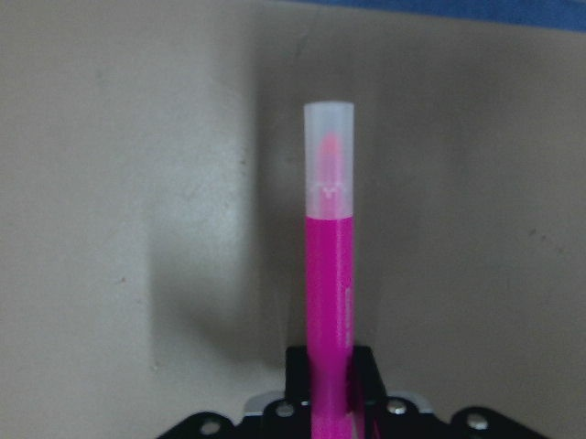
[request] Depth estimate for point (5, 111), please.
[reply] Roughly 0.132 m
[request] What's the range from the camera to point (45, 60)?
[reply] Roughly 0.130 m
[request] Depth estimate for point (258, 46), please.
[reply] Roughly 0.133 m
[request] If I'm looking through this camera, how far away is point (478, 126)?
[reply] Roughly 0.142 m
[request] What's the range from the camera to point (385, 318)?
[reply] Roughly 0.152 m
